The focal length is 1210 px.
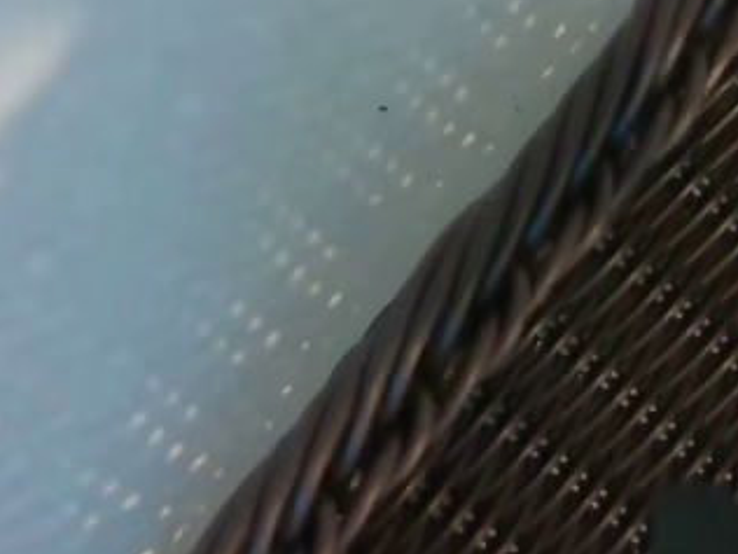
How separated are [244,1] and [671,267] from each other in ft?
0.37

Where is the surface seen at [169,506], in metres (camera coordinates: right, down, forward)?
(-0.041, 0.048, 0.271)

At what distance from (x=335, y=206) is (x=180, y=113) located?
3.8 cm

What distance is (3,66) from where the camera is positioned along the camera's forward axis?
249mm

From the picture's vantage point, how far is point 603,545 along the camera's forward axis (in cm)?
28.1

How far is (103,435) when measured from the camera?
0.872 ft

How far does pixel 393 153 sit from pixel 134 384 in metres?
0.07

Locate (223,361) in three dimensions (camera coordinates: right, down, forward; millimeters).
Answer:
(-31, 18, 269)

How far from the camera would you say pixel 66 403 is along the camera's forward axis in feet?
0.86

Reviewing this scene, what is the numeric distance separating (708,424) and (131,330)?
132 mm

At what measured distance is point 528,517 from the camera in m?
0.28

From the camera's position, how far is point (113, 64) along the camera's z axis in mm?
253

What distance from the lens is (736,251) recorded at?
27.6 cm

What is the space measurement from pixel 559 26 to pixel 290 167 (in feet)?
0.23

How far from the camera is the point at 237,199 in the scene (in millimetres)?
263

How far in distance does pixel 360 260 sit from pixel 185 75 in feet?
0.18

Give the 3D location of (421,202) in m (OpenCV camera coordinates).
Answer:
(0.012, -0.017, 0.272)

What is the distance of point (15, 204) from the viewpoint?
10.00 inches
